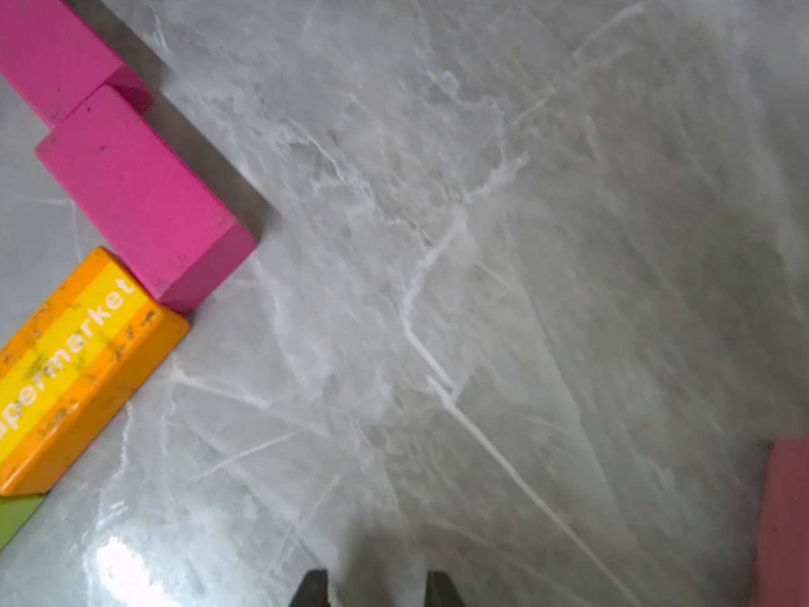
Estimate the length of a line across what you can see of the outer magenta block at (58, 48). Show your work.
True span ~ 2.7 cm
Endpoints: (15, 90), (84, 24)
Span in the image = sqrt((84 - 15)**2 + (90 - 24)**2) = 95 px
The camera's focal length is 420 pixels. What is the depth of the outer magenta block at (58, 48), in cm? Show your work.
Distance from the camera = focal length * true span / span in the image = 420 * 2.7 / 95 = 11.9 cm
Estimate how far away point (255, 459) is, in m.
0.113
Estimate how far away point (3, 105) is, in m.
0.141
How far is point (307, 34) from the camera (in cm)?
13.6
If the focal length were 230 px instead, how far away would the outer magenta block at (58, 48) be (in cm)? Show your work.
Distance from the camera = focal length * true span / span in the image = 230 * 2.7 / 95 = 6.5 cm
